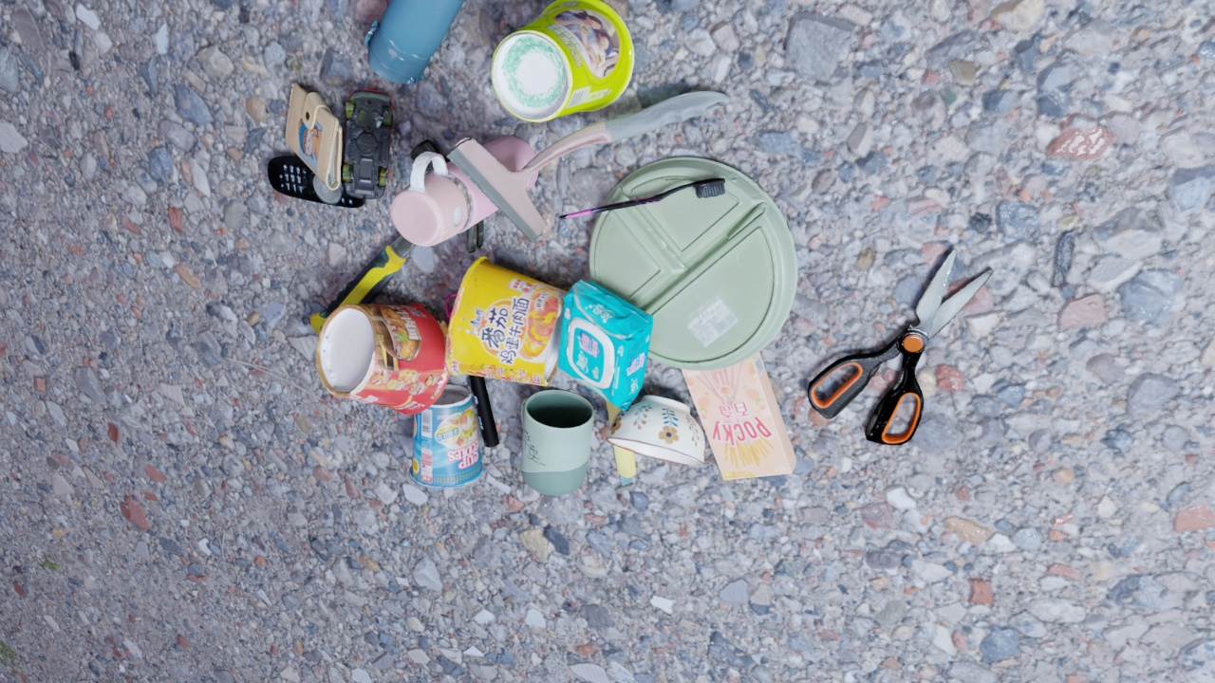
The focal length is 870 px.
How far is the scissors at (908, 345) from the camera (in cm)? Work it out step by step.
Edges: (955, 256), (864, 429)
True size across the view ≈ 19.7 cm
Size in pixels = sqrt((955 - 864)^2 + (429 - 256)^2) = 195 px
Distance from the camera = focal length * true size / size in pixels = 870 * 19.7 / 195 = 87.9 cm
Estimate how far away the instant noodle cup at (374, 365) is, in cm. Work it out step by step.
Edges: (314, 359), (446, 359)
True size across the view ≈ 15.6 cm
Size in pixels = 446 - 314 = 132 px
Distance from the camera = focal length * true size / size in pixels = 870 * 15.6 / 132 = 102.8 cm
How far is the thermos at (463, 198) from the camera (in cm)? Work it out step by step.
Edges: (390, 220), (535, 155)
True size across the view ≈ 15.7 cm
Size in pixels = sqrt((535 - 390)^2 + (220 - 155)^2) = 159 px
Distance from the camera = focal length * true size / size in pixels = 870 * 15.7 / 159 = 85.9 cm
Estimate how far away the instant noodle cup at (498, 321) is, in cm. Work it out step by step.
Edges: (485, 256), (470, 375)
True size across the view ≈ 13.3 cm
Size in pixels = sqrt((485 - 470)^2 + (375 - 256)^2) = 120 px
Distance from the camera = focal length * true size / size in pixels = 870 * 13.3 / 120 = 96.4 cm
